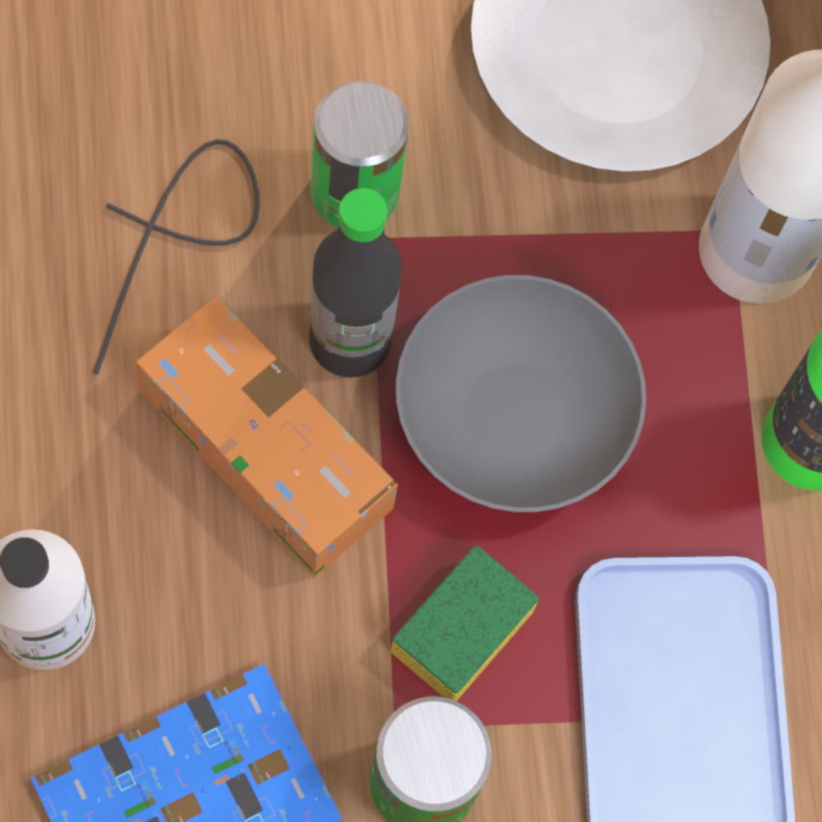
what is distance between the can located at x=430, y=762 and the bottle located at x=43, y=601
Report lengths in feet. Approx. 0.9 feet.
Estimate the distance that separates pixel x=773, y=662 and pixel x=323, y=668. Report lengths in feet. Approx. 1.0 feet.
Please report the distance between the lens and the box located at x=265, y=436. Report lengths in feet. Approx. 5.3 feet.
More than 9.4 feet between the camera and the can located at x=430, y=762? Write 1 for yes and 0 for no. 0
What's the z-distance of the bottle located at x=43, y=601 from the camera in feet? Approx. 4.9 feet.
What depth does the camera see pixel x=12, y=11 at in feet? Approx. 5.8 feet.
